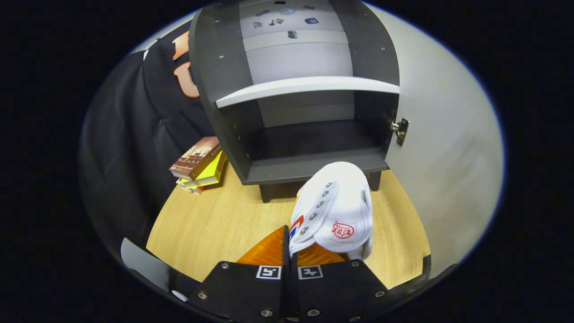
More than 200 millimeters between the camera and the point at 369,144?
No
Would you say the metal hinge at 400,130 lies more than 100 millimeters from where the camera is?
No
How far into the scene is the point at 291,135, counting from the camera?
Around 151 millimeters
Where along the depth axis is the dark grey shoe cabinet at 310,168, counting from the camera?
Around 106 millimeters
If I'm looking through this camera, how far away is the point at 283,100?
Around 152 millimeters
